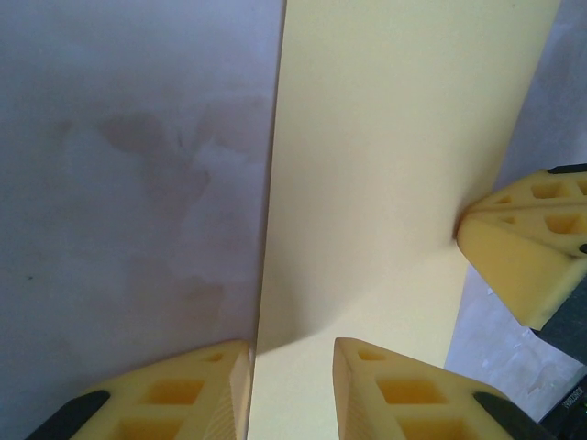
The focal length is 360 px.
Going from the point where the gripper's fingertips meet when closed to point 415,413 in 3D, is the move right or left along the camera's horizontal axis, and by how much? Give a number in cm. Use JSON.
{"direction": "right", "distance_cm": 2.0}

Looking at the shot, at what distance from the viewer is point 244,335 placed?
91 mm

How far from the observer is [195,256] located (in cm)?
7.6

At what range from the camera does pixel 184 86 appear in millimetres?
64

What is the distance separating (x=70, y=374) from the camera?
6.9 centimetres

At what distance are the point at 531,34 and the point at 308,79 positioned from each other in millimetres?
96

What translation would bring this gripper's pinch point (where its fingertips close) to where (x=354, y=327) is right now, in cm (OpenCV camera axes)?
(2.1, 0.0, 2.3)

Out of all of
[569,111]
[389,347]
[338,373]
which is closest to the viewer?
[338,373]

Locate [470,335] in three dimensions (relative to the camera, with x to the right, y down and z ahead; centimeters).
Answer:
(8.9, 5.4, 17.4)

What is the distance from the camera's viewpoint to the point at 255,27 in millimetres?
68

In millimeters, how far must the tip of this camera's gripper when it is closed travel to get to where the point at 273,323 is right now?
9

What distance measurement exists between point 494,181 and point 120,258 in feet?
0.443

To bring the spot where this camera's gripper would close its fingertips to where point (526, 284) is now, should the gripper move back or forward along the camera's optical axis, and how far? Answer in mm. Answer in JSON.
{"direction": "forward", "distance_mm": 18}

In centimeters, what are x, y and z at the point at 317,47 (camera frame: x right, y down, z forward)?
(0.6, -3.8, 7.7)

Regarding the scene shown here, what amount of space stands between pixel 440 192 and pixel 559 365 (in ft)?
0.966

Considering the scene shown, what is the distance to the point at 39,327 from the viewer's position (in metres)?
0.063

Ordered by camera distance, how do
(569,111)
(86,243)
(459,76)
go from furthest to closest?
(569,111) > (459,76) > (86,243)

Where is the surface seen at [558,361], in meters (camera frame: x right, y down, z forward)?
(0.226, 0.116, 0.298)

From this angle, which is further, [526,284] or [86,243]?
[526,284]

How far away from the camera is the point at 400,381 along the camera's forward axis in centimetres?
7.1

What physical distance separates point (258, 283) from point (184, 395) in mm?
29

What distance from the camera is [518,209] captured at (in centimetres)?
12.0

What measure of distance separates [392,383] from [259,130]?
0.058m

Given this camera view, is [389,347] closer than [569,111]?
Yes

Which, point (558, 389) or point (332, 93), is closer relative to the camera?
point (332, 93)

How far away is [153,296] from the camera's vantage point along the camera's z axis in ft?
0.241

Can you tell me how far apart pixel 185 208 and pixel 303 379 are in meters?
0.069
